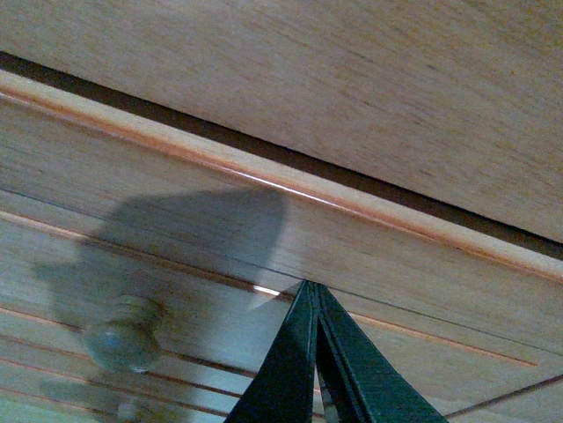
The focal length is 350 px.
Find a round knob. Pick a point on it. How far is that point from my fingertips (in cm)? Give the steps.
Where the fingertips would meet: at (309, 294), depth ≈ 10.0 cm
Round knob: at (121, 344), depth ≈ 10.3 cm
Ahead = object depth - fingertip depth = 10.3 - 10.0 = 0.3 cm
Right of the fingertips ≈ -5.5 cm
Down from the fingertips ≈ 1.5 cm
Straight-line distance = sqrt(ahead^2 + right^2 + down^2) = sqrt(0.3^2 + (-5.5)^2 + 1.5^2) = 5.7 cm
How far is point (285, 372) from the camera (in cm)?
6.5
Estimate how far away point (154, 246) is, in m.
0.09
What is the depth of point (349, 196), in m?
0.07
